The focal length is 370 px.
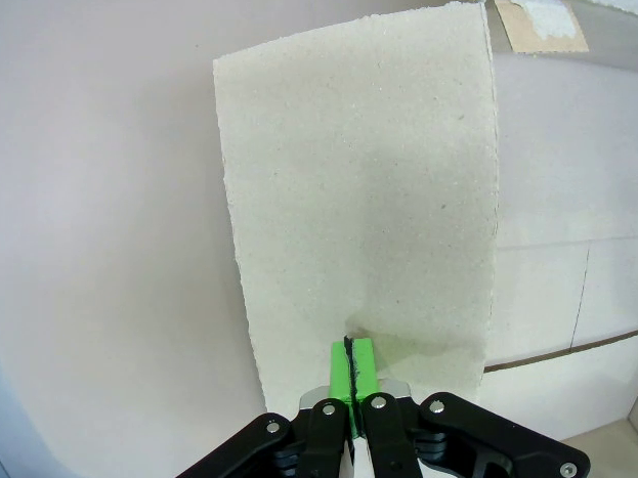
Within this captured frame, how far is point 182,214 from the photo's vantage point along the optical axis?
235mm

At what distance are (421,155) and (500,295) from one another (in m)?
0.155

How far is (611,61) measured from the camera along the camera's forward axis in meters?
0.177

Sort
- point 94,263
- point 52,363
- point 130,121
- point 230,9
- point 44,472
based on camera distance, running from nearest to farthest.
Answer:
point 230,9 → point 130,121 → point 94,263 → point 52,363 → point 44,472

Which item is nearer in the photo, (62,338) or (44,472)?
(62,338)

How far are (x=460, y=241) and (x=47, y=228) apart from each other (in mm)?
299

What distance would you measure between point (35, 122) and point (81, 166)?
64 millimetres

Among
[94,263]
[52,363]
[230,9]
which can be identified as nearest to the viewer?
[230,9]

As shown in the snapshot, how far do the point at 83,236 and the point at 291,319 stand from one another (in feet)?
0.633

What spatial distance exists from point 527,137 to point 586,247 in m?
0.094

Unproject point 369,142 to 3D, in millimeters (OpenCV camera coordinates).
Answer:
(19, -36, 134)

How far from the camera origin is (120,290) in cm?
25.8

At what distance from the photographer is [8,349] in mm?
301

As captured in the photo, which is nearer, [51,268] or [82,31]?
[82,31]

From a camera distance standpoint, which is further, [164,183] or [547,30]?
[164,183]

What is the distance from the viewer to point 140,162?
226 mm

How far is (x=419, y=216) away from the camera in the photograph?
136 millimetres

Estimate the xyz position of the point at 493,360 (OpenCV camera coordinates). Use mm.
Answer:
(133, 92, 252)

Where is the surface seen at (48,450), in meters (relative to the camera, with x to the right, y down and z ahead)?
(-0.381, 0.297, 0.359)

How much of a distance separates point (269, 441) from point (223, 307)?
0.173m

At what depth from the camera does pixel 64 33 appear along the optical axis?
0.652ft

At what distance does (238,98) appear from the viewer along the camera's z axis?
0.457 feet

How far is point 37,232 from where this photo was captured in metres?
0.250
